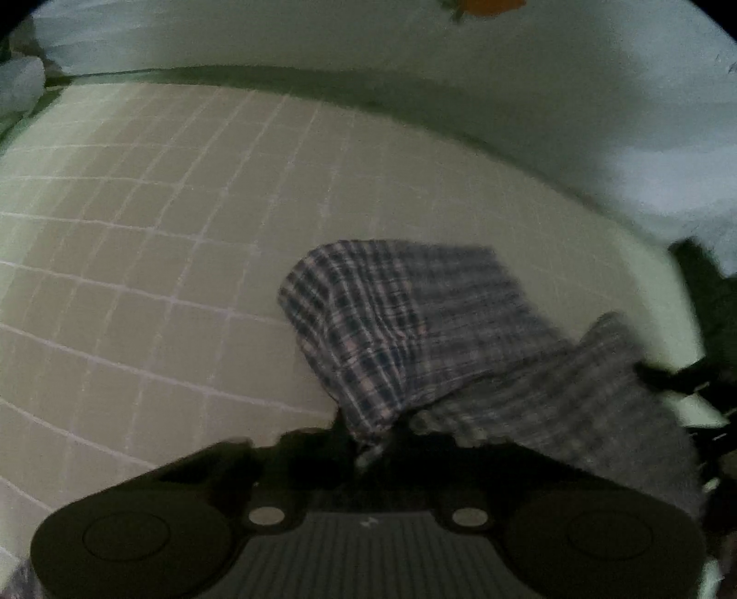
Input: How far is the spot at (590, 278) located from the green gridded bed sheet at pixel (138, 258) in millimetres?
Output: 363
Input: What's the depth to the green gridded bed sheet at pixel (138, 258) in millimetres?
Output: 165
Input: Looking at this photo, what's the depth of the spot at (128, 366) in millimetres?
Output: 139
Input: how far away is the spot at (166, 357) from the camera in this shot
Answer in millimetres.
Output: 149
Input: How far do you reckon the spot at (128, 366) is from the spot at (270, 316) in millimetres?
Output: 82
Input: What distance separates the spot at (270, 316) from the camera in millimetres?
Output: 175
